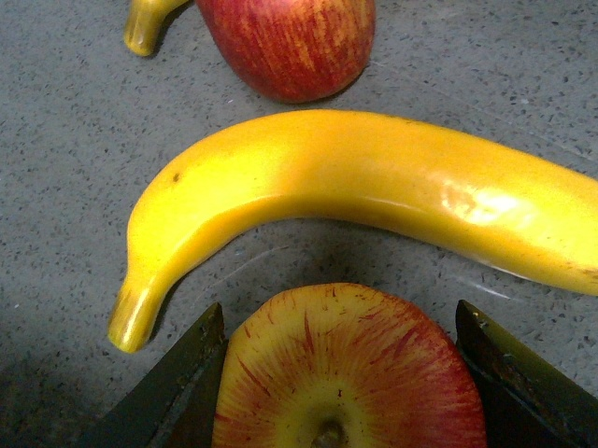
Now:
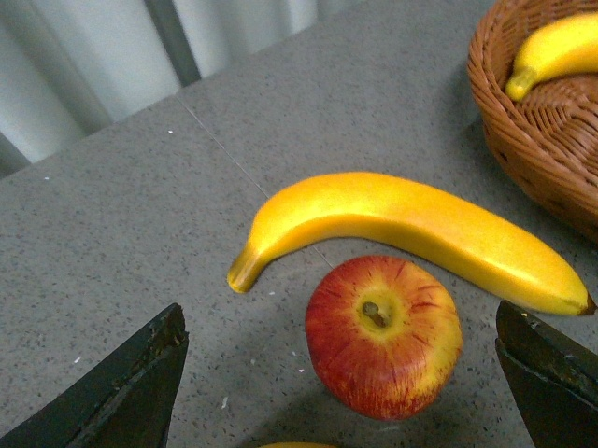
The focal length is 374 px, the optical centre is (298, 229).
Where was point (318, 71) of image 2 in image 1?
out of view
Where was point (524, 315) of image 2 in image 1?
on the gripper
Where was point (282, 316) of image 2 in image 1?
[197, 62]
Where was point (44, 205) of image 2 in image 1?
out of view
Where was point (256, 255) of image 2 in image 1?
[145, 2]
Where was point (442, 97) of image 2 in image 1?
out of view
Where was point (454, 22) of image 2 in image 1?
out of view
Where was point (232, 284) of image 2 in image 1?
[130, 42]
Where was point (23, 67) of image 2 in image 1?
out of view
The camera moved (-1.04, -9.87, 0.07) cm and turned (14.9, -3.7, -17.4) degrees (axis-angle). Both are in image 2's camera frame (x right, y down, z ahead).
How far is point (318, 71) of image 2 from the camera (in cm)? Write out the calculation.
Match in image 1: out of view, so can't triangulate
Depth ≈ 36.7 cm
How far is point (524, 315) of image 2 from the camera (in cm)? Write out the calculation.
Match in image 1: it moves with the camera, so can't triangulate
Depth ≈ 8.9 cm
